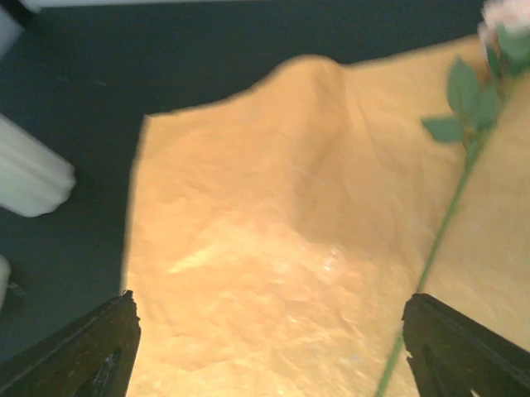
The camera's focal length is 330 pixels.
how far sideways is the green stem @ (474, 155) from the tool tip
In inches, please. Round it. right 7
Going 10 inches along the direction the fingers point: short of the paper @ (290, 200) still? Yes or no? No
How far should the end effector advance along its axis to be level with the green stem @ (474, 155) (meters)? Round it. 0.22
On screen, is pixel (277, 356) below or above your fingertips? Below
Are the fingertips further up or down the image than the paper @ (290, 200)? Down
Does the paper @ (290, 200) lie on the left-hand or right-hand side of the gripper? right
